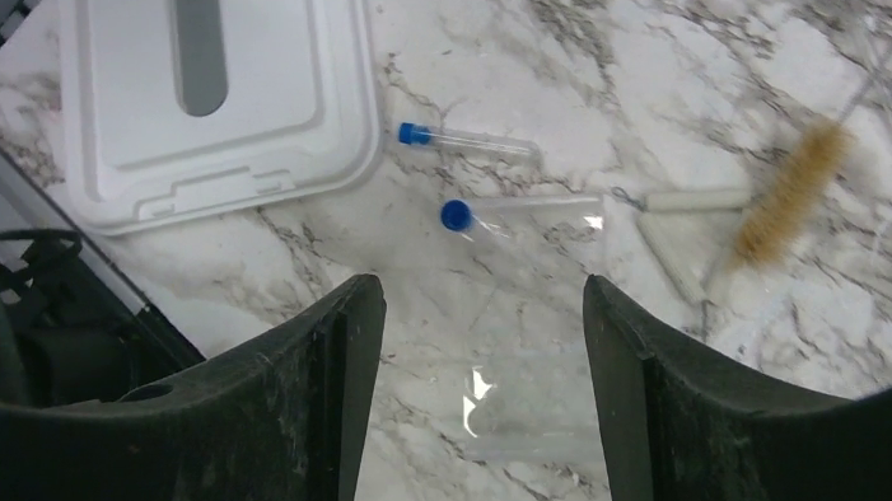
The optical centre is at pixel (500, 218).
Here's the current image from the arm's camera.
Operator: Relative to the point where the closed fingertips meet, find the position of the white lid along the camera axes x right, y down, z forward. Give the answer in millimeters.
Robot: -179, -146, 204
